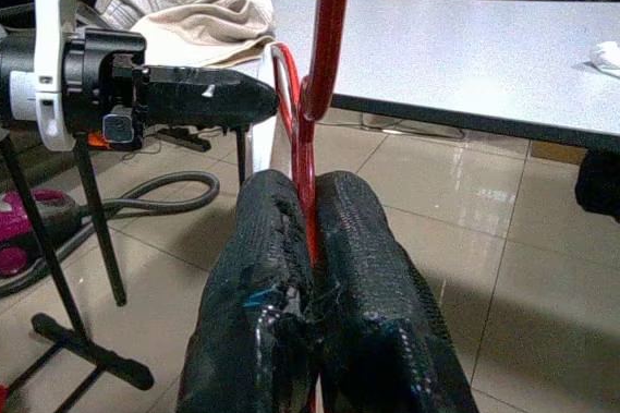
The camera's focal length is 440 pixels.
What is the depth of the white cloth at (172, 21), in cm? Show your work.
True size ≈ 27.9 cm
Opposite edges: (112, 25), (273, 15)
Size in pixels = √((273 − 112)² + (25 − 15)²) = 161 px
Depth = focal length × true size ÷ size in pixels = 440 × 27.9 ÷ 161 = 76.2 cm
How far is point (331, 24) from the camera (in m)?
0.065
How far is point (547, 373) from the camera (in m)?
0.896
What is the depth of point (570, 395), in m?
0.862
